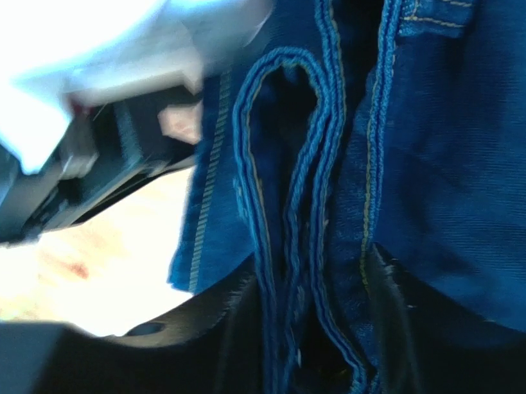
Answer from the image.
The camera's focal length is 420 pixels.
jaw tips to the navy cloth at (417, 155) forward along the gripper's axis (meters)	0.04
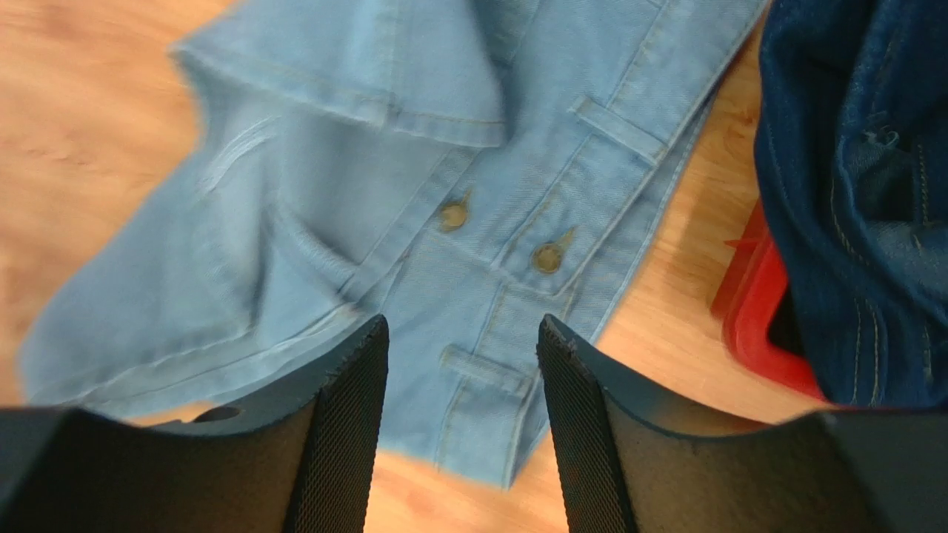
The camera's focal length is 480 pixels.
jaw tips to the cloth at (426, 178) forward along the gripper's axis (meters)	0.15
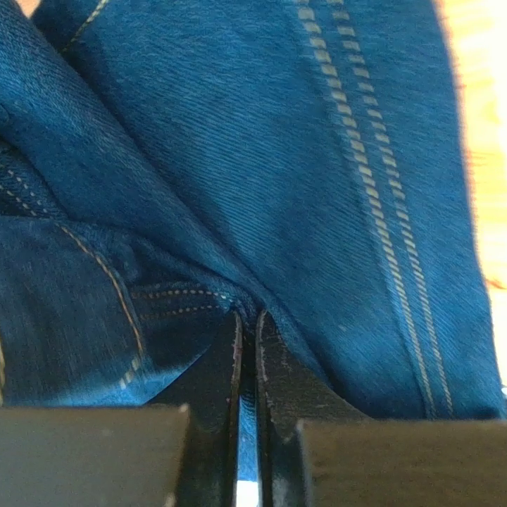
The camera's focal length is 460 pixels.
jaw tips to the navy cloth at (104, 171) forward along the gripper's axis (meters)	0.02
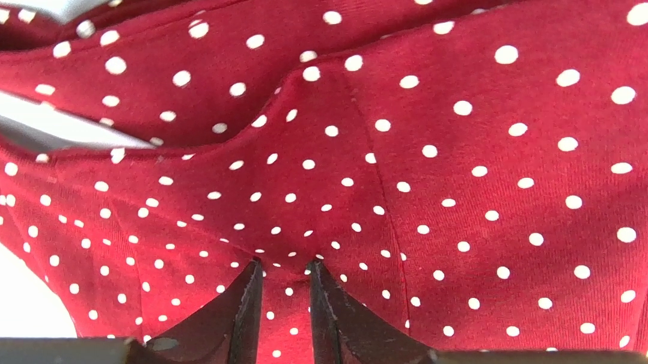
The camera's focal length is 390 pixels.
jaw tips to the cloth at (434, 155) forward along the gripper's axis (meters)	0.01
